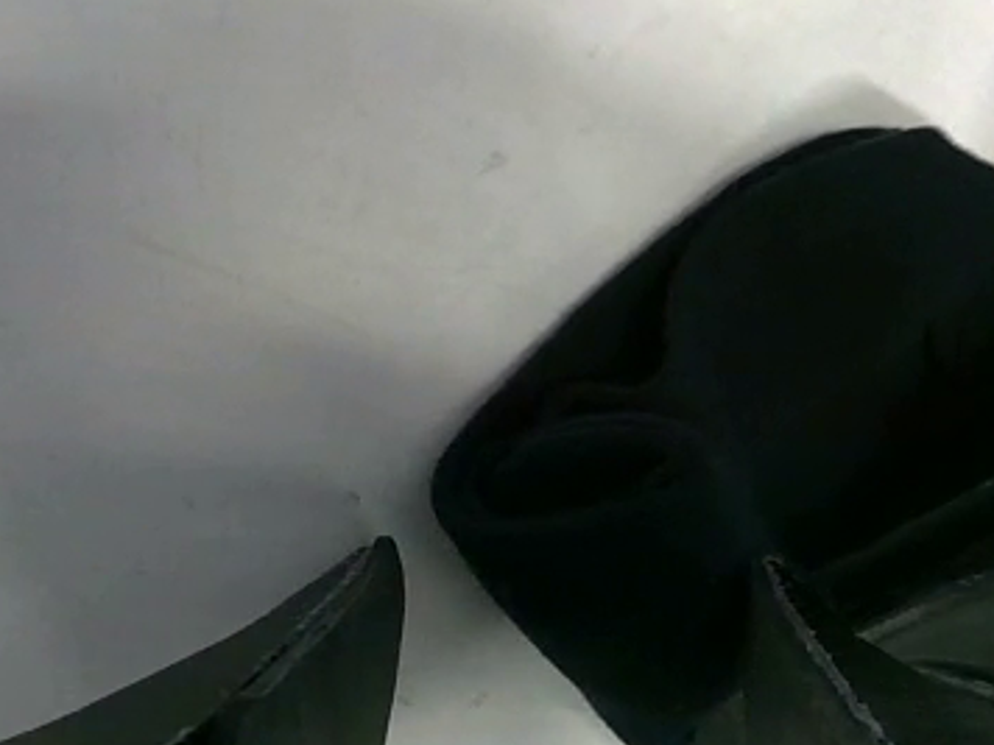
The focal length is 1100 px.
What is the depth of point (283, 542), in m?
0.14
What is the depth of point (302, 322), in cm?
13.4
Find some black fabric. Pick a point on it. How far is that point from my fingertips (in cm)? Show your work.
Where the fingertips would meet: at (569, 578), depth ~ 14.9 cm
Black fabric: at (836, 344), depth ~ 18.1 cm
Forward = object depth - fingertip depth = 18.1 - 14.9 = 3.2 cm
Right of the fingertips ~ 4.3 cm
Down from the fingertips ~ -3.5 cm
Total distance = sqrt(forward**2 + right**2 + down**2) = sqrt(3.2**2 + 4.3**2 + (-3.5)**2) = 6.4 cm
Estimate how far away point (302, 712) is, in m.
0.10
